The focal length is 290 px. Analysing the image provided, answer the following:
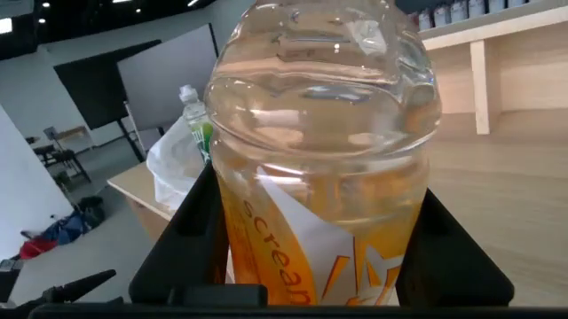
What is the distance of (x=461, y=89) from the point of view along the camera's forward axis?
1.828 feet

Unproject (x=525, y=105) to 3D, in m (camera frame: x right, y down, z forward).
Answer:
(0.413, -0.090, 0.491)

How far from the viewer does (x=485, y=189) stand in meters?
0.364

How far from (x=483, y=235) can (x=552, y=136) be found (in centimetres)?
22.7

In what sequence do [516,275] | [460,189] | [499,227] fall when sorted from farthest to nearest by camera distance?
[460,189] > [499,227] > [516,275]

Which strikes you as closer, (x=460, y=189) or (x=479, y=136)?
(x=460, y=189)

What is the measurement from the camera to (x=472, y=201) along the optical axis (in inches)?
13.90

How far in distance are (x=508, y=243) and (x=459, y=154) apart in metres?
0.195

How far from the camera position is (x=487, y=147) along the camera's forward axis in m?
0.441

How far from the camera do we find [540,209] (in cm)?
30.8

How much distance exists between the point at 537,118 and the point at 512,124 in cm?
3.4

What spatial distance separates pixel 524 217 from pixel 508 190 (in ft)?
0.170

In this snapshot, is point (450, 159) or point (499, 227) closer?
point (499, 227)

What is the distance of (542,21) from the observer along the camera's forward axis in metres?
0.353

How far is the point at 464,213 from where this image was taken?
34.0 centimetres

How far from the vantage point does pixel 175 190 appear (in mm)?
658

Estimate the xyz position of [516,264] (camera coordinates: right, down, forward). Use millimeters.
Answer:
(214, 97, 265)
